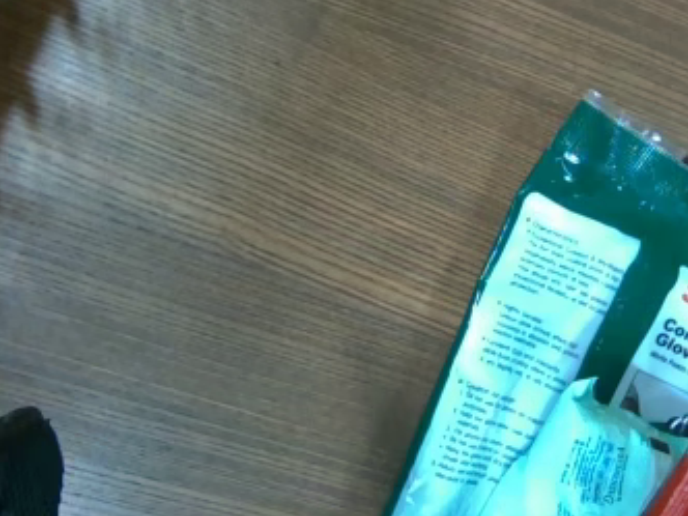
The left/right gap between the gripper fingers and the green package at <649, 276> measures 8.4 cm to the right.
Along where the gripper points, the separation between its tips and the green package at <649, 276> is 16.1 cm.
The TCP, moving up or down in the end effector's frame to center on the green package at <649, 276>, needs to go 7.3 cm down.
